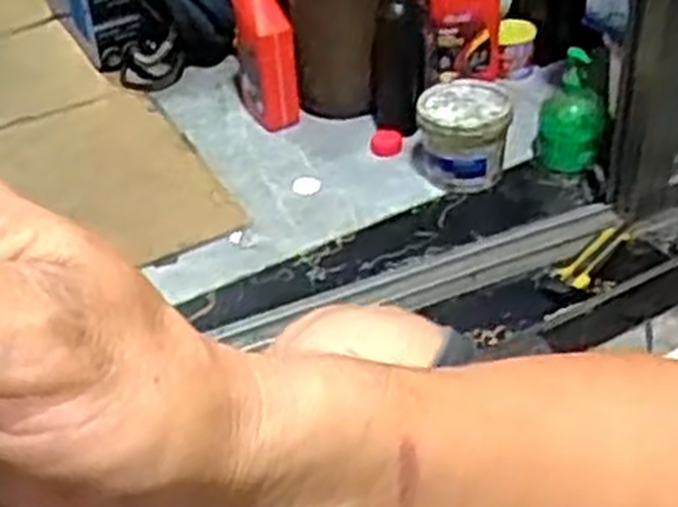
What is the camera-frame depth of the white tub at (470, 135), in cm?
130.9
